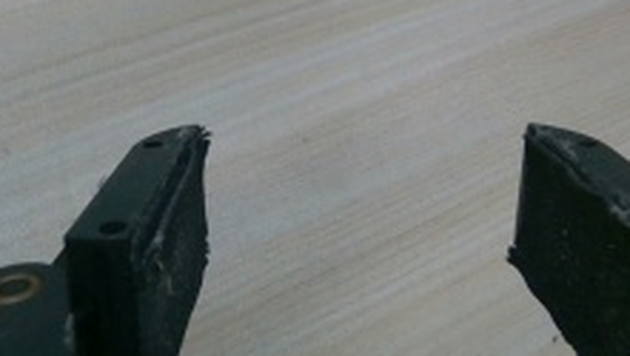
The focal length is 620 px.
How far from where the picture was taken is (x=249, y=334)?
14.8 cm

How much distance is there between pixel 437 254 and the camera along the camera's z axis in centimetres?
16.5

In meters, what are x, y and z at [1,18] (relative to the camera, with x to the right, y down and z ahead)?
(-0.083, -0.042, 0.160)

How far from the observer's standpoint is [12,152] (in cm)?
15.0

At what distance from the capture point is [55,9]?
0.165 meters

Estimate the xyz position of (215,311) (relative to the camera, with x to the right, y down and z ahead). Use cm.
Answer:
(-2.3, 3.1, 14.8)

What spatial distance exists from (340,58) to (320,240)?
0.179 feet

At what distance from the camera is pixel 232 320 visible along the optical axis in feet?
0.487

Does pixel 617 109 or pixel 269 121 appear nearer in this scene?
pixel 269 121

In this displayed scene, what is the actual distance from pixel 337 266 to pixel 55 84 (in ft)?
0.283

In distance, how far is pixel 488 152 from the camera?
0.179 meters

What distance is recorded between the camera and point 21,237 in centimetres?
14.4

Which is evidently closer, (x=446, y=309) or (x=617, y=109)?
(x=446, y=309)

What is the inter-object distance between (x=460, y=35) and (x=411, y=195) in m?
0.057

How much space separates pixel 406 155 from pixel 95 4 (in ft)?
0.315

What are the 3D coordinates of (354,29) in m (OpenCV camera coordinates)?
(0.012, -0.045, 0.183)

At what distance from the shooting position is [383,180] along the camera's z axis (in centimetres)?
16.8

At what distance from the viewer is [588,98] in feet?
0.634

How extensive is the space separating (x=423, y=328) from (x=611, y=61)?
11.2 centimetres

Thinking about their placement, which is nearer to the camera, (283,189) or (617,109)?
(283,189)

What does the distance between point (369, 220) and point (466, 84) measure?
0.055m
